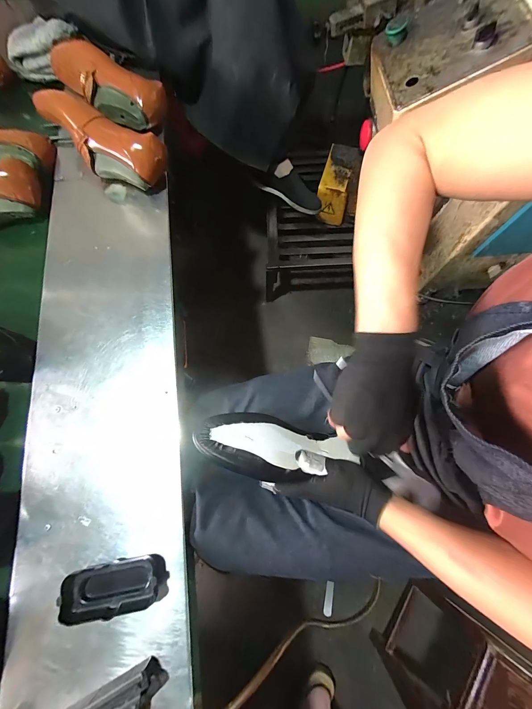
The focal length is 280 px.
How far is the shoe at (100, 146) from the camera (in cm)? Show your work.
Edges: (32, 102), (166, 170)
Physical size across the view ~ 28.2 cm
Apparent size = sqrt((166 - 32)**2 + (170 - 102)**2) = 150 px
Distance from the camera = focal length * physical size / apparent size = 280 * 28.2 / 150 = 52.6 cm
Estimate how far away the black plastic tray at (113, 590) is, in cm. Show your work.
Edges: (58, 603), (169, 578)
Physical size across the view ~ 14.2 cm
Apparent size = sqrt((169 - 58)**2 + (603 - 578)**2) = 114 px
Distance from the camera = focal length * physical size / apparent size = 280 * 14.2 / 114 = 34.9 cm
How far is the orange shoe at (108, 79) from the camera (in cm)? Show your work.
Edges: (50, 52), (165, 117)
Physical size across the view ~ 26.5 cm
Apparent size = sqrt((165 - 50)**2 + (117 - 52)**2) = 132 px
Distance from the camera = focal length * physical size / apparent size = 280 * 26.5 / 132 = 56.2 cm
